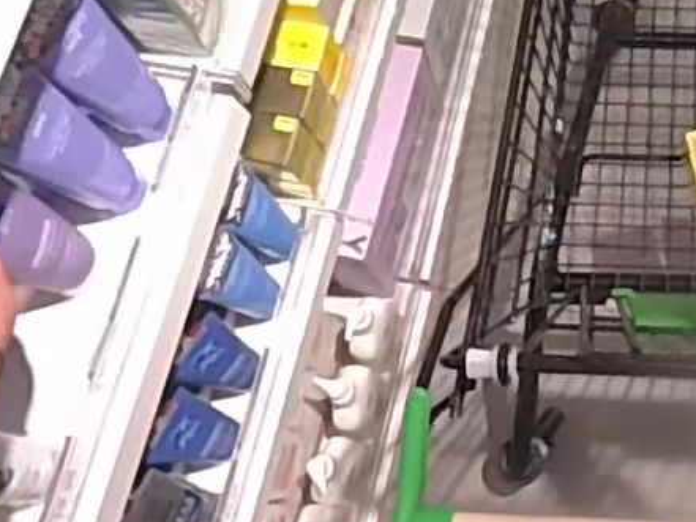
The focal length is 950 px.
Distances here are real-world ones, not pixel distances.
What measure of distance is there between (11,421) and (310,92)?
407 millimetres

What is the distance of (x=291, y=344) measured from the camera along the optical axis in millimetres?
980

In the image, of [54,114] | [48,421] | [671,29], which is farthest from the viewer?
[671,29]

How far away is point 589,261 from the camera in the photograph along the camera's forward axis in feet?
3.209

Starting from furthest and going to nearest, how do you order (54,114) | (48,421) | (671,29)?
(671,29) → (48,421) → (54,114)

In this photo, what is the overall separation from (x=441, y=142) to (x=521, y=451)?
427 mm

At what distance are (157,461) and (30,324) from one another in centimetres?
19.9

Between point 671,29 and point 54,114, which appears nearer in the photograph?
point 54,114

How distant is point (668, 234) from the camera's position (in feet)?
3.186

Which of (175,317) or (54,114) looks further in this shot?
(175,317)

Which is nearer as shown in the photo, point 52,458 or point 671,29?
point 52,458

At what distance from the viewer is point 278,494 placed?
1146mm

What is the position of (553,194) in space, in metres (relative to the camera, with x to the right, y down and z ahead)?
(0.223, -0.071, 1.007)

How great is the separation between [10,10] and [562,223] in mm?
658

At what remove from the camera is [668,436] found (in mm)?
1241

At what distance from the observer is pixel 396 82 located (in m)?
1.128

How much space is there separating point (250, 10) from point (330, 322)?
55.1 cm

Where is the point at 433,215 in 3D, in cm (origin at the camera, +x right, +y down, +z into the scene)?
(11.5, -6.1, 126.1)

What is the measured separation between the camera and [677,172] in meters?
0.970

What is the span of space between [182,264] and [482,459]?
2.278 ft

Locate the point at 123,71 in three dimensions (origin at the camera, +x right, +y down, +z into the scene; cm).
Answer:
(-14.4, -12.7, 67.0)

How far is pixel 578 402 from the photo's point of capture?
126.8 centimetres

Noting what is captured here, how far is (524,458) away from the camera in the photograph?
1.163m
